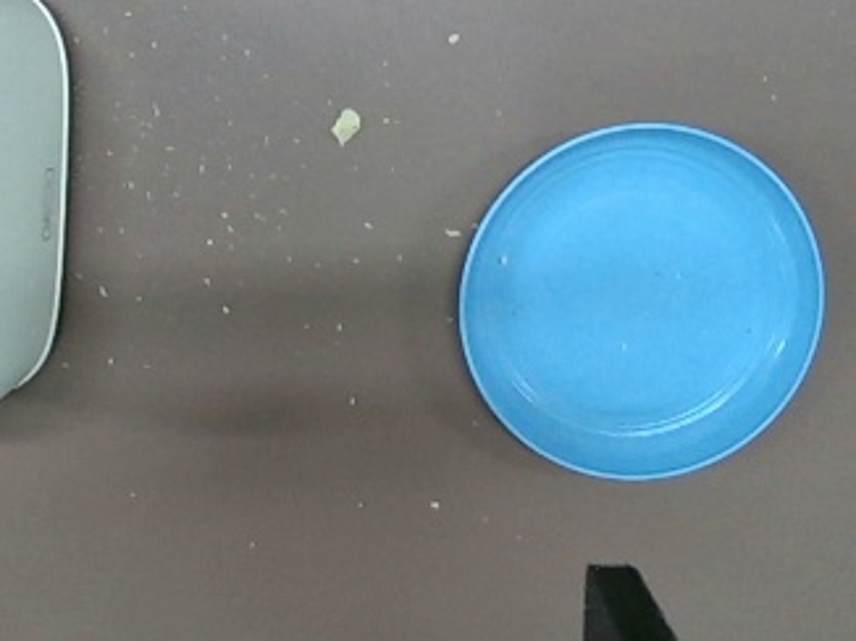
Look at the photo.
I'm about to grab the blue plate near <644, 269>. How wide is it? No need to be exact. 8 inches
